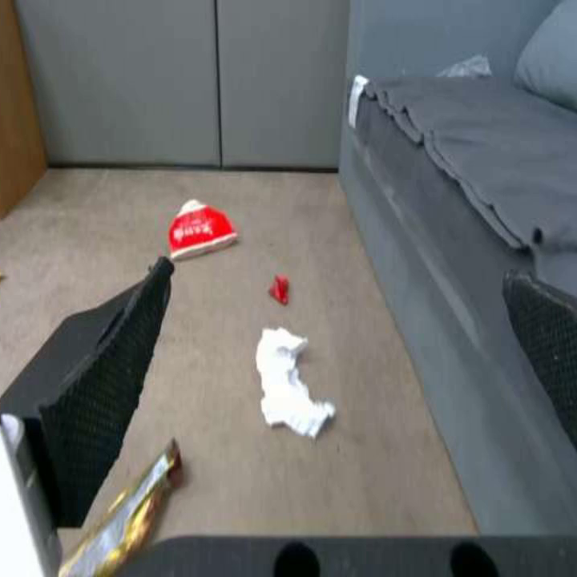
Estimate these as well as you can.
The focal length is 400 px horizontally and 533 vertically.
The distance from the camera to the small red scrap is 831 millimetres.
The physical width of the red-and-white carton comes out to 143 millimetres.
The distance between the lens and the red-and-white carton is 932 millimetres.
